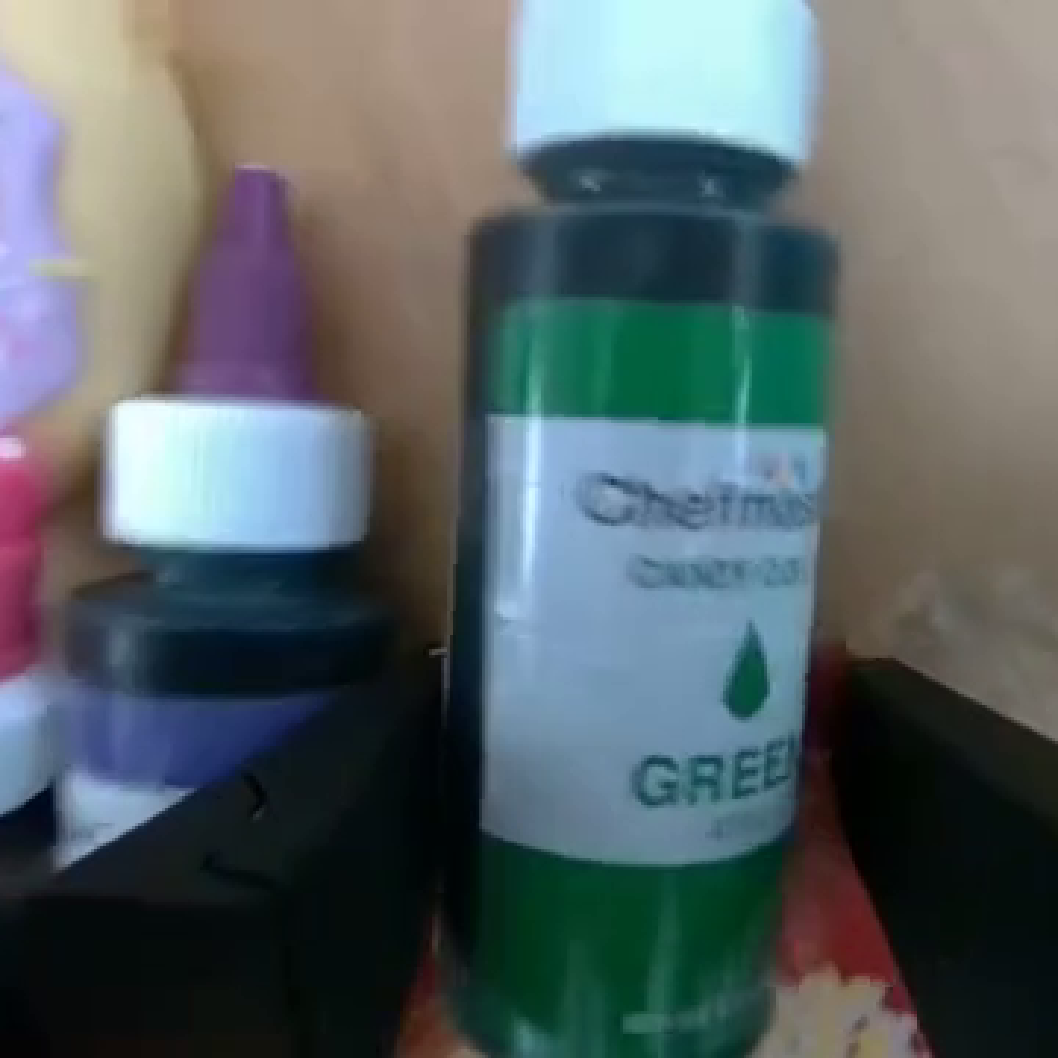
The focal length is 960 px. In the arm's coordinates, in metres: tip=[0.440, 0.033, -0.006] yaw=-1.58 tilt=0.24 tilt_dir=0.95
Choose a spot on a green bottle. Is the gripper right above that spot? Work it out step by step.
Green bottle: pixel (648, 589)
Where the gripper would land: (650, 687)
Offset right in the picture ≈ 0.003 m
Offset up in the picture ≈ 0.020 m
Picture right, in the arm's axes = (cos(yaw), sin(yaw)) = (cos(-1.58), sin(-1.58)) = (-0.009, -1.000)
Picture up, in the arm's axes = (-sin(yaw), cos(yaw)) = (1.000, -0.009)
Move = offset right * picture right + offset up * picture up = 0.003 * (-0.009, -1.000) + 0.020 * (1.000, -0.009) = (0.020, -0.003) m
Goal = tip + move = (0.440, 0.033) + (0.020, -0.003) = (0.460, 0.030) m
Distance to move = sqrt(0.020^2 + (-0.003)^2) = 0.02022 m
Lined up (within 0.02 m)? 0.02022 >= 0.02, so no
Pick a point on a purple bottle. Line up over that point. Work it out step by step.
Purple bottle: pixel (201, 589)
Where the gripper would land: (650, 687)
Offset right in the picture ≈ -0.041 m
Offset up in the picture ≈ 0.016 m
Picture right, in the arm's axes = (cos(yaw), sin(yaw)) = (cos(-1.58), sin(-1.58)) = (-0.009, -1.000)
Picture up, in the arm's axes = (-sin(yaw), cos(yaw)) = (1.000, -0.009)
Move = offset right * picture right + offset up * picture up = -0.041 * (-0.009, -1.000) + 0.016 * (1.000, -0.009) = (0.016, 0.041) m
Goal = tip + move = (0.440, 0.033) + (0.016, 0.041) = (0.456, 0.074) m
Distance to move = sqrt(0.016^2 + 0.041^2) = 0.044 m
Lined up before moving (within 0.02 m)? 0.044 >= 0.02, so no
